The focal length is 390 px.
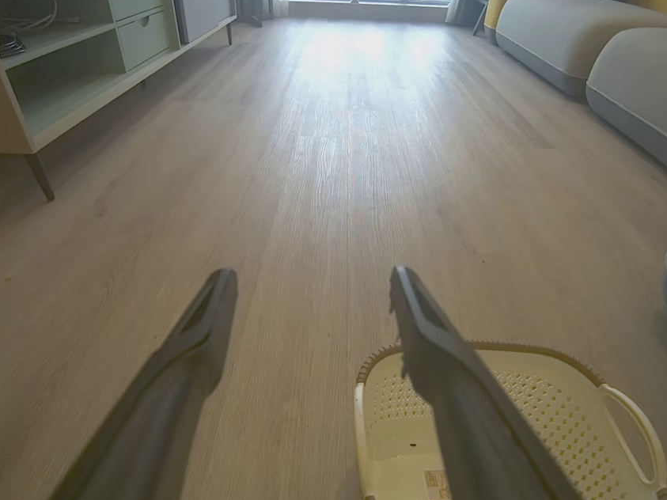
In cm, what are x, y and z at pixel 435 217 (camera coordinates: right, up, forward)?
(25.9, 8.3, 99.6)

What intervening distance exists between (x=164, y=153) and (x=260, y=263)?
25.84 inches

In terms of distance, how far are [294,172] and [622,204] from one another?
0.928 m

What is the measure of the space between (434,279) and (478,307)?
0.101m

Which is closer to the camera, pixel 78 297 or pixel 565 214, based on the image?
pixel 78 297

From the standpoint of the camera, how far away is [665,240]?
93.9 centimetres

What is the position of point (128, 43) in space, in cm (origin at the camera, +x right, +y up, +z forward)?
(-69.8, 70.2, 125.5)

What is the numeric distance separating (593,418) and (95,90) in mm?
1426

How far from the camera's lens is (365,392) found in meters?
0.461

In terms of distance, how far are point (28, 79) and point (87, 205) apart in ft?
2.001

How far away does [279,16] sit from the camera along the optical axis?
3.284 meters

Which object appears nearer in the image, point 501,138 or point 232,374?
point 232,374

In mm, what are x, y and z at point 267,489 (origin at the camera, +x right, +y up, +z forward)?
(-85, -309, 507)

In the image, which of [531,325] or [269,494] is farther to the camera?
[531,325]

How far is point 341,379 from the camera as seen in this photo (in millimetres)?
632

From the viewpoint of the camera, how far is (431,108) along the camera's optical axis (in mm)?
1622

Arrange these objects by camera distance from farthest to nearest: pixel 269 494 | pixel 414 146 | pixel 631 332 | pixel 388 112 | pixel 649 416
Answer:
pixel 388 112
pixel 414 146
pixel 631 332
pixel 649 416
pixel 269 494

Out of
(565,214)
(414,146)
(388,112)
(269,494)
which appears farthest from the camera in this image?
(388,112)

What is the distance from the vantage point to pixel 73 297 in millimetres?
751

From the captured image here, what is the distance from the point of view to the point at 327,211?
3.279 ft

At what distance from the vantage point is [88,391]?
60.2cm

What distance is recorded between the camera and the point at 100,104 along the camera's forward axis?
1.116 m

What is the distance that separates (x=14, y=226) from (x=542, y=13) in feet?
8.004
